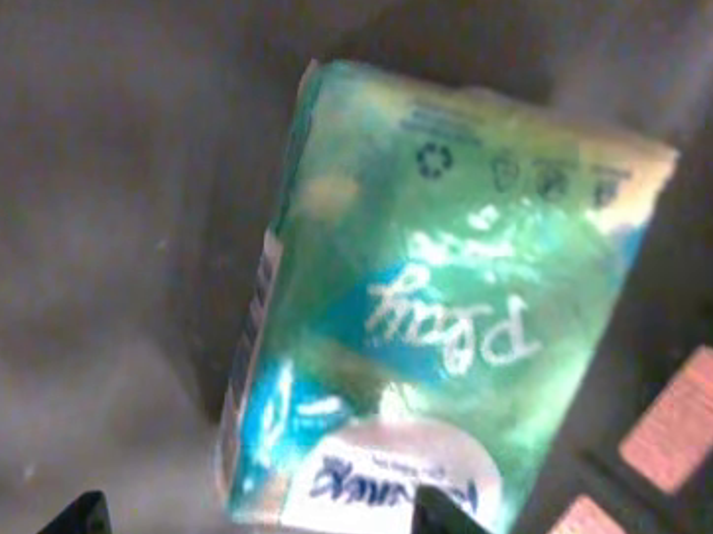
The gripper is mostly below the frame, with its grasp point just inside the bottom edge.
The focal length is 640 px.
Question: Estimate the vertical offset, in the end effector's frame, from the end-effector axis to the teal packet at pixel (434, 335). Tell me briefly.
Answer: Move 2.7 centimetres up.

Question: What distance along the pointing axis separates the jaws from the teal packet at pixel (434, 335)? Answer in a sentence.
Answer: The gripper's remaining advance to be level with the teal packet at pixel (434, 335) is 0.9 centimetres.

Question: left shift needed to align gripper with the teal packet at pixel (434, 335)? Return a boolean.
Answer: False

